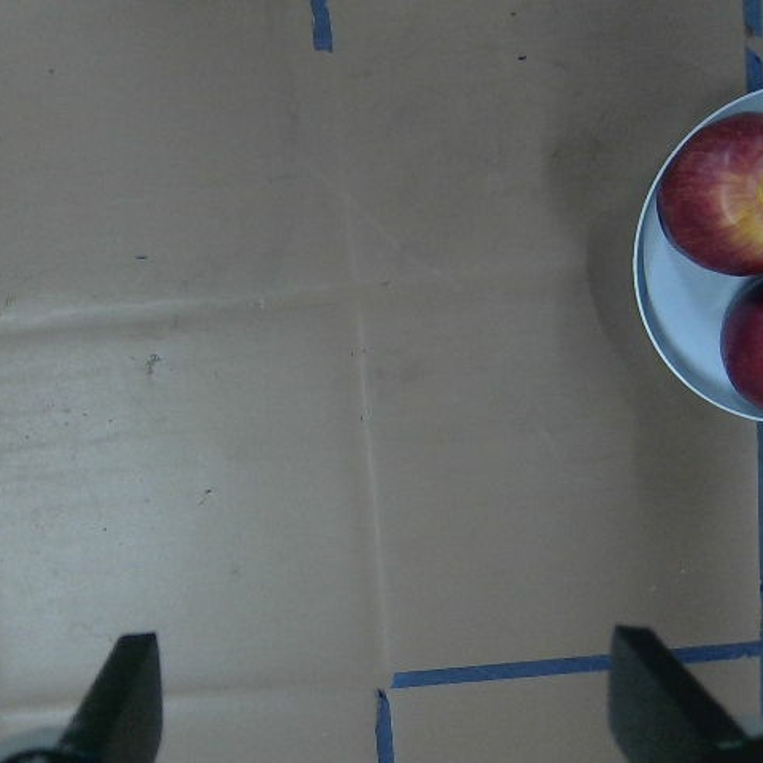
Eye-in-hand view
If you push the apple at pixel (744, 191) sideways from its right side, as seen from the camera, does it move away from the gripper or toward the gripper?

toward the gripper

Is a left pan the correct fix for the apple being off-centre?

no

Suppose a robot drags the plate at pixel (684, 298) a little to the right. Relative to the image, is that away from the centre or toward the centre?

away from the centre

